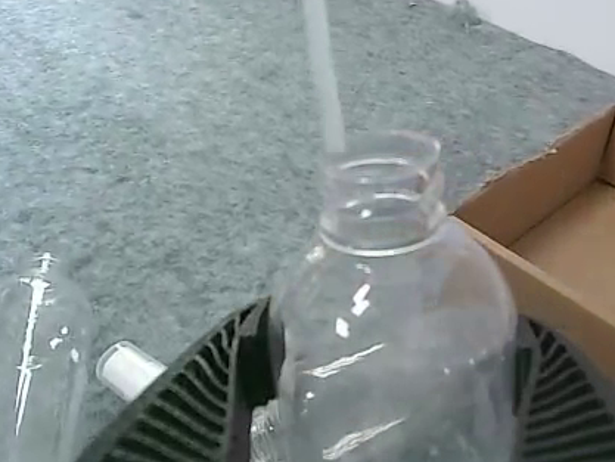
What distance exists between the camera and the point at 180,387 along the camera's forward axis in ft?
0.34

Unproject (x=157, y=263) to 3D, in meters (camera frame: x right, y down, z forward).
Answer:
(-0.071, 0.015, 0.331)

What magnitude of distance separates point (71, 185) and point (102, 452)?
31.0cm

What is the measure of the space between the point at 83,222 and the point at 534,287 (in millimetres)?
228

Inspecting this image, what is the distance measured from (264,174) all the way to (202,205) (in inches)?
1.65

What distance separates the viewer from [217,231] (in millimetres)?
348

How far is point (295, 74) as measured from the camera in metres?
0.48

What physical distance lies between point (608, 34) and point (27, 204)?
408 millimetres

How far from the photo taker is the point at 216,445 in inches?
3.68

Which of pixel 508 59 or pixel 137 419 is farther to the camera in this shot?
pixel 508 59

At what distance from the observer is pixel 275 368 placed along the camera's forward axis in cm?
12.2

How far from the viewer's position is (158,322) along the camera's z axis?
0.30m

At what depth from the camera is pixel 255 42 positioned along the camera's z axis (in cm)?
51.8

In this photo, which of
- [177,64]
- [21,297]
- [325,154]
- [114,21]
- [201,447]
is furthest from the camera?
[114,21]

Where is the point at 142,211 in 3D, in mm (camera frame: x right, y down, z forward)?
(-86, -10, 361)

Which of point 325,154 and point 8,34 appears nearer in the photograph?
point 325,154

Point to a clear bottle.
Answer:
(391, 335)

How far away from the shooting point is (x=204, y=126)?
425 millimetres
